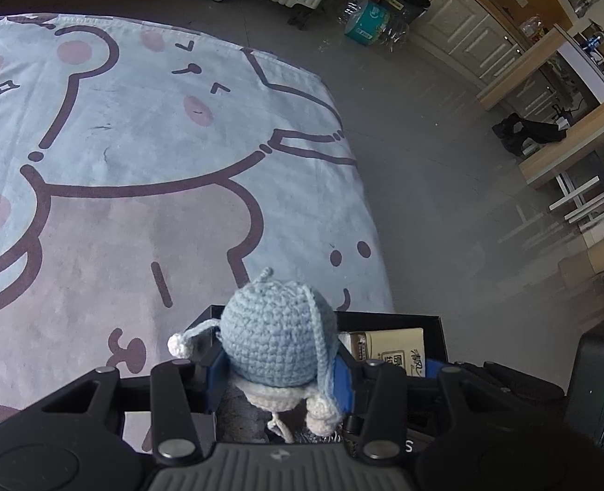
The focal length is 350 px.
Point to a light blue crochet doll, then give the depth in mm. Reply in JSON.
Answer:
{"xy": [275, 337], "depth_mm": 118}

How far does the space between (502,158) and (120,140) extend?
1.652 metres

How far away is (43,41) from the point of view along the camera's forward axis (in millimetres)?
272

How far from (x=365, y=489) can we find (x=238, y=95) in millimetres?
409

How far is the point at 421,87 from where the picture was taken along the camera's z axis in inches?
48.93

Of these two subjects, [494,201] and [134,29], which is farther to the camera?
[494,201]

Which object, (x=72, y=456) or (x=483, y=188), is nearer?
(x=72, y=456)

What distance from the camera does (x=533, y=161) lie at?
4.839 ft

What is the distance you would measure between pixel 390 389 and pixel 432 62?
191.7 cm

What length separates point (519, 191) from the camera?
1375mm

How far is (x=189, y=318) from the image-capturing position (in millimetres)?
239

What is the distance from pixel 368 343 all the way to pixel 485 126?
5.664ft

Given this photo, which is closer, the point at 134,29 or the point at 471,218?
the point at 134,29

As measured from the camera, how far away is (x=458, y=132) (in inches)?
47.92

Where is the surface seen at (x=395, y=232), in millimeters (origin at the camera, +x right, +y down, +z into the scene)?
(193, -29, 700)

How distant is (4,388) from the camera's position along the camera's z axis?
147 mm

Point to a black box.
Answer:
(391, 318)

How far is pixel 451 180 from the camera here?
0.970 metres

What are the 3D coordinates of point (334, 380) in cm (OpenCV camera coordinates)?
(1.2, 5.0, 12.1)
